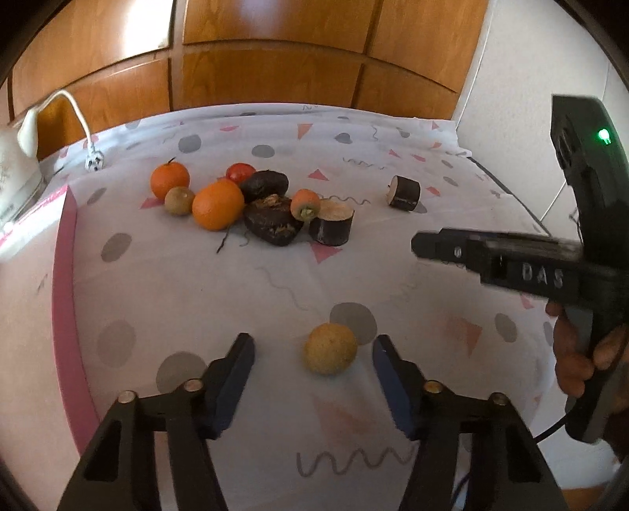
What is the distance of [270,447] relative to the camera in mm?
89

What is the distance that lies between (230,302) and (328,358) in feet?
0.218

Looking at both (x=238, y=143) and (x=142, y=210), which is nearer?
(x=142, y=210)

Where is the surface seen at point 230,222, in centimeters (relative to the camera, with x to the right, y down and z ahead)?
(-6.0, -3.8, 16.8)

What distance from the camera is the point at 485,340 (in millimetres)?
145

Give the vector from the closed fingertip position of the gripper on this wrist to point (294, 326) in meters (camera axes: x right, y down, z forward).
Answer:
(-0.010, -0.005, 0.003)

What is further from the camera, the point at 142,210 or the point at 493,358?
the point at 142,210

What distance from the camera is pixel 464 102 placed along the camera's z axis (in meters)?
0.490

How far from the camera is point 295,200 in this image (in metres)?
0.154

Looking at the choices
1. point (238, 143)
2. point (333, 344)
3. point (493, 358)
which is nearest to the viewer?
point (333, 344)

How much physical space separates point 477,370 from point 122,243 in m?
0.279

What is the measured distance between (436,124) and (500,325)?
0.557 metres

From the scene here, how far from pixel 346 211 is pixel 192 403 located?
158mm

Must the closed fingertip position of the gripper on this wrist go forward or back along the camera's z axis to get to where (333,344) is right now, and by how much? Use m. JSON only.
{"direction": "back", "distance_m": 0.021}

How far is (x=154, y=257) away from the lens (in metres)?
0.144

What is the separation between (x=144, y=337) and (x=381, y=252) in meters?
0.178

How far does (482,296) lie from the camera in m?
0.174

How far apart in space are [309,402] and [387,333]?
64 millimetres

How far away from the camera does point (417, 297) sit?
0.163 meters

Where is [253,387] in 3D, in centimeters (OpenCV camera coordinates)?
(-2.9, 5.6, 10.7)

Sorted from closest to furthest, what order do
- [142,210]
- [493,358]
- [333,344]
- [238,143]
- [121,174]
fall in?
[333,344], [493,358], [142,210], [121,174], [238,143]

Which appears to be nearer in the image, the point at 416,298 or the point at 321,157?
the point at 416,298

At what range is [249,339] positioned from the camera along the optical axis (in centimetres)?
10.9

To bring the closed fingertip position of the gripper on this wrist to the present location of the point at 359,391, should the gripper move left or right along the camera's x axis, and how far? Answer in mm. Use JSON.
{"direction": "right", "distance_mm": 25}

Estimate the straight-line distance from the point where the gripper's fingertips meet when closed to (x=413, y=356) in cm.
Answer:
6.4

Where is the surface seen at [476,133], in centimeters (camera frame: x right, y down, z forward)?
(48.7, -41.6, 50.0)

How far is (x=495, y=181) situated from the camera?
17.92 inches
